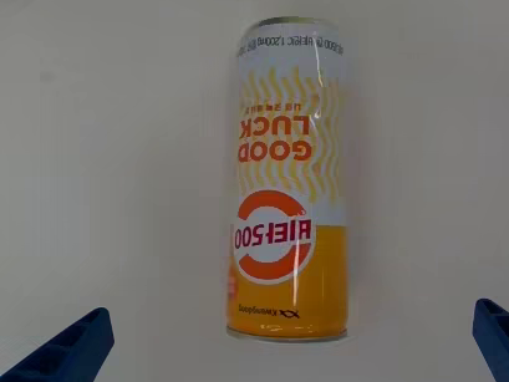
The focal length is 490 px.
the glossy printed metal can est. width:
4.5cm
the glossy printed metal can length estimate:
13.1cm
